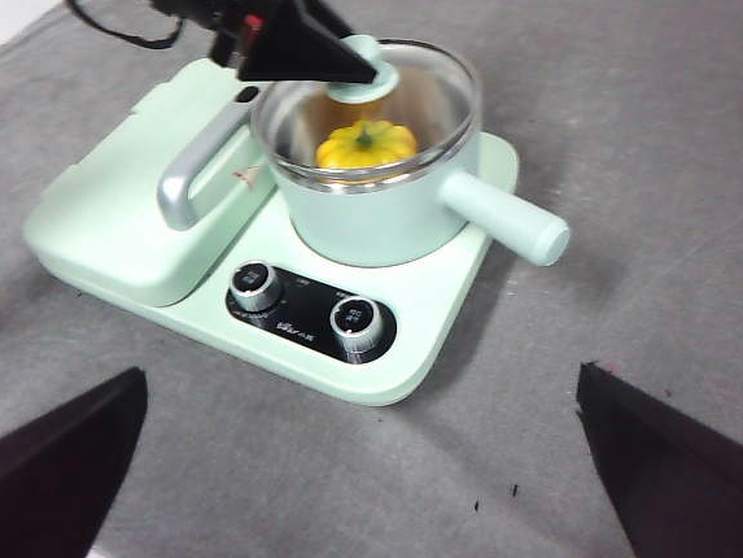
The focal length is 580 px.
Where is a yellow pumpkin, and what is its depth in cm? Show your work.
Location: (367, 143)
Opposite edges: (320, 144), (416, 144)
Apparent size = 416 − 320 = 96 px
Real size ≈ 7.4 cm
Depth = focal length × real size / apparent size = 580 × 7.4 / 96 = 44.7 cm
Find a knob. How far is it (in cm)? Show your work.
Location: (254, 282)
Opposite edges: (244, 263), (266, 308)
Apparent size = √((266 − 244)² + (308 − 263)²) = 50 px
Real size ≈ 3.8 cm
Depth = focal length × real size / apparent size = 580 × 3.8 / 50 = 44.1 cm
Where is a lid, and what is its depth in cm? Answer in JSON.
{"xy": [442, 90], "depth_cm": 41.8}
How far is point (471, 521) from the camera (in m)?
0.360
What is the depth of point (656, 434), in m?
0.093
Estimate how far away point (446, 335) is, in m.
0.443
